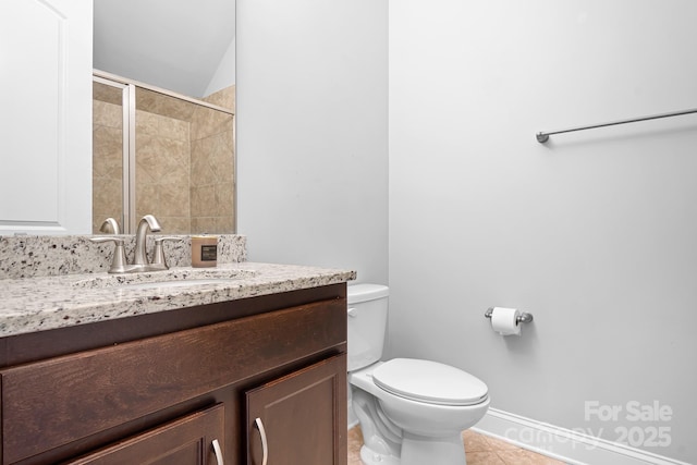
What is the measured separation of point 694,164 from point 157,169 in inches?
75.5

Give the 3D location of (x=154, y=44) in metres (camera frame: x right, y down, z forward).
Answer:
(-0.63, -0.61, 1.26)

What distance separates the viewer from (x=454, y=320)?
2.02 m

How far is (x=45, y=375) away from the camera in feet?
1.72

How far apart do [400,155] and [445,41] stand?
2.08 ft

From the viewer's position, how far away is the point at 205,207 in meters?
1.35

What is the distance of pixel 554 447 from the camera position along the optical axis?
1710 millimetres

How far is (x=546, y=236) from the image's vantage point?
1755mm

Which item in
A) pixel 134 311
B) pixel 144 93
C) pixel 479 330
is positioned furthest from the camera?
pixel 479 330

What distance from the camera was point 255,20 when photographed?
60.1 inches

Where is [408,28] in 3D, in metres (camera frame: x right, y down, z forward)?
(0.34, -1.16, 2.20)

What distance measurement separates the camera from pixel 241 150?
1.48m

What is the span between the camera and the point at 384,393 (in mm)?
1486

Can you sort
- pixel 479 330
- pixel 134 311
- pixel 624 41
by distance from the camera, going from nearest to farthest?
1. pixel 134 311
2. pixel 624 41
3. pixel 479 330

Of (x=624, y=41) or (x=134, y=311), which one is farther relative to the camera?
(x=624, y=41)

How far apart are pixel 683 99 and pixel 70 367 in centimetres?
204

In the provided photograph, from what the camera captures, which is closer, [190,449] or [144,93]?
[190,449]

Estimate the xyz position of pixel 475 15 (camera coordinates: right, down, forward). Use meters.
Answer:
(0.64, -1.10, 1.96)

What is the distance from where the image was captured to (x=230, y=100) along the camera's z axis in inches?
56.5

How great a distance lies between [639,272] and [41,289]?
1.93 metres

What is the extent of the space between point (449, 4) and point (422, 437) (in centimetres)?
209

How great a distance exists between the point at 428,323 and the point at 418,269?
30 centimetres

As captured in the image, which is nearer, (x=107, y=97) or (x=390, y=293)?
(x=107, y=97)
